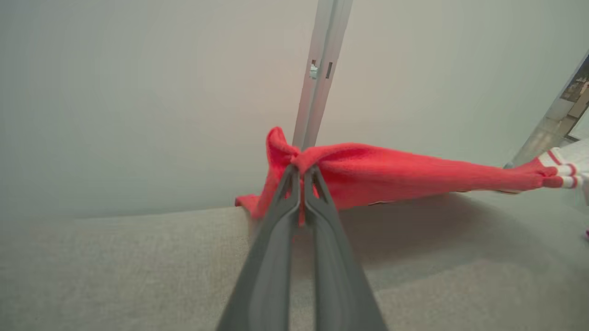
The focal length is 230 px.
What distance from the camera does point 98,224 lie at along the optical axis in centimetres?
21.5

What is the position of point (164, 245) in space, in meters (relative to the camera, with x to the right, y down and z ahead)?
(-0.127, 0.083, 0.218)

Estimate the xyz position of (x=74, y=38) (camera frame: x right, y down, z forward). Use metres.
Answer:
(-0.322, -0.180, 0.309)

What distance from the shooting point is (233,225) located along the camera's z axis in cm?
25.0

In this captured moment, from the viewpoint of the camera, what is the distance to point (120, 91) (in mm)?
366

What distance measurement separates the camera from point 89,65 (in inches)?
13.15

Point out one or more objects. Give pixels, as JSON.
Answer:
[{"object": "garment", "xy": [391, 177]}]

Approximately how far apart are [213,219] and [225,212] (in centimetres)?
1.6

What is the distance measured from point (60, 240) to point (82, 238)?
0.060 feet

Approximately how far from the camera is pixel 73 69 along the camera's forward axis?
1.082ft

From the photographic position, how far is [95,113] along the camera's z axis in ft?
1.218

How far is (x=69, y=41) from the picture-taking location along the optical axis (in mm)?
309

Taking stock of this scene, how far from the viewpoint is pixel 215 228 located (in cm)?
24.2
